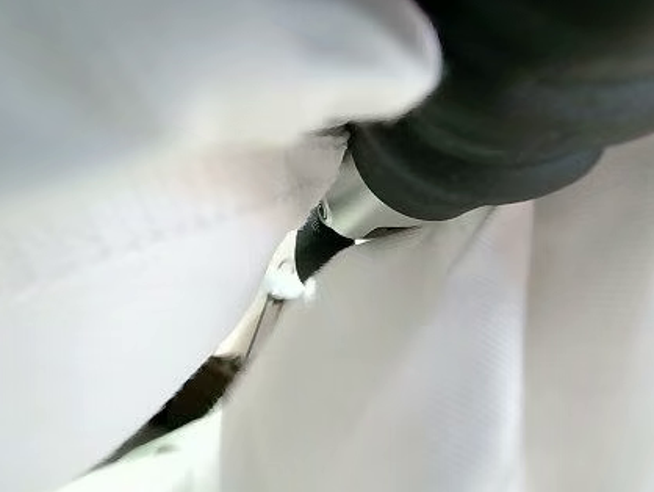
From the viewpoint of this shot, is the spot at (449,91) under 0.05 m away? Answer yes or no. no
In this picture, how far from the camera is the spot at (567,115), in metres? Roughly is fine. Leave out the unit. 0.07
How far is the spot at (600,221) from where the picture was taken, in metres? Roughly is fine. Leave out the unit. 0.08
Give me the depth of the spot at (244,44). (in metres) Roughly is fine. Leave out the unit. 0.06
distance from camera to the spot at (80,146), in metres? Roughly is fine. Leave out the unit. 0.06
